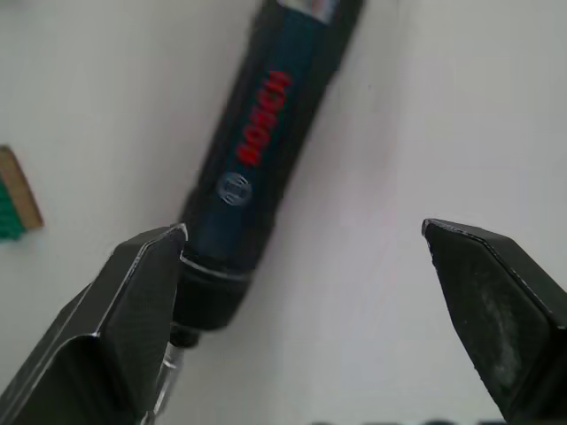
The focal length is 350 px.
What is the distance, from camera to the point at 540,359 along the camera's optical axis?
2.36 inches

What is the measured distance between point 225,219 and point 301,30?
69 mm

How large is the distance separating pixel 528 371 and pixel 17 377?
86mm

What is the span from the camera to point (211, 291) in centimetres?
12.7

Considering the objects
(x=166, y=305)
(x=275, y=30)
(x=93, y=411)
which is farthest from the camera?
(x=275, y=30)

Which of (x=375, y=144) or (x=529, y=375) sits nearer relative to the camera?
(x=529, y=375)

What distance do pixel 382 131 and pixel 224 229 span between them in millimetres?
76

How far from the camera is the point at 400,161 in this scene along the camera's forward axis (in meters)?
0.147

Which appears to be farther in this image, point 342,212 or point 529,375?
point 342,212

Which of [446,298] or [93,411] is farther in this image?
[446,298]

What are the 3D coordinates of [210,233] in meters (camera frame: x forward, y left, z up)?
(0.125, 0.026, -0.008)

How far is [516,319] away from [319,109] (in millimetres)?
91

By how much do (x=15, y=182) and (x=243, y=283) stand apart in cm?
12.1

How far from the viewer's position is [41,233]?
6.82 inches

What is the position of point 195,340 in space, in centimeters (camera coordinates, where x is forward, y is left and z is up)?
(13.8, 3.5, -5.1)

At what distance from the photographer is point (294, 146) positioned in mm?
127

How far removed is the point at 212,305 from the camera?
0.424 ft

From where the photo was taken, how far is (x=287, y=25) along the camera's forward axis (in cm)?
11.6

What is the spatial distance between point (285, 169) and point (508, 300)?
0.268 ft

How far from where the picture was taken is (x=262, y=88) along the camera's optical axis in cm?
11.7

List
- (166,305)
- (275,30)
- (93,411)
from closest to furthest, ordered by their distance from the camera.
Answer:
(93,411), (166,305), (275,30)

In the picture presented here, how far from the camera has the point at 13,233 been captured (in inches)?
6.47

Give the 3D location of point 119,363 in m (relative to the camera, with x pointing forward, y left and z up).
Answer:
(0.061, 0.029, -0.027)
